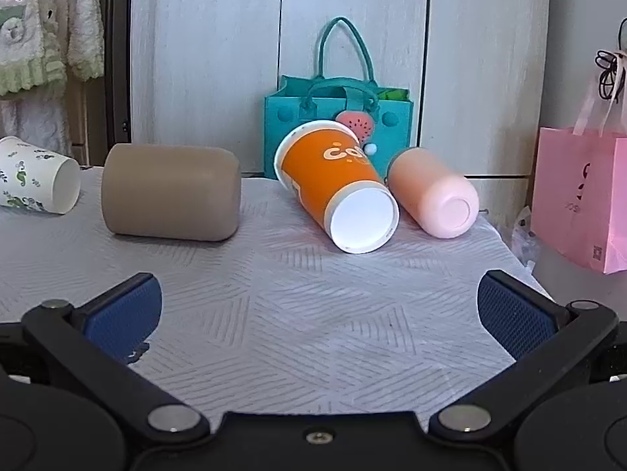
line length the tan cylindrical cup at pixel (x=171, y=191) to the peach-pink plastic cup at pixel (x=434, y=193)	21.7 cm
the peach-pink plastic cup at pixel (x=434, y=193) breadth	5.6 cm
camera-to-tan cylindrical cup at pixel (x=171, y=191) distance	36.1 cm
